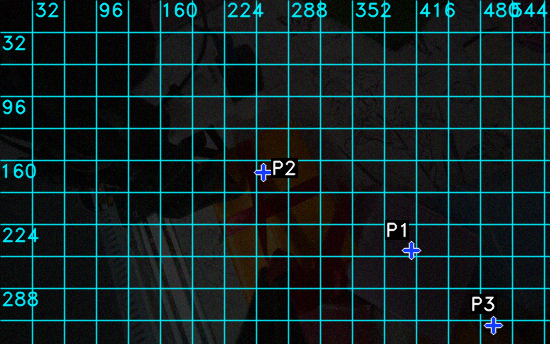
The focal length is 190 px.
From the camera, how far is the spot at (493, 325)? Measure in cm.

24.4 cm

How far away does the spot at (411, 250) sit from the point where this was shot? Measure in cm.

24.0 cm

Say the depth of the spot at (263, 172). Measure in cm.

24.4 cm

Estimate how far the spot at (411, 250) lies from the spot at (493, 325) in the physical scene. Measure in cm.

14.0 cm

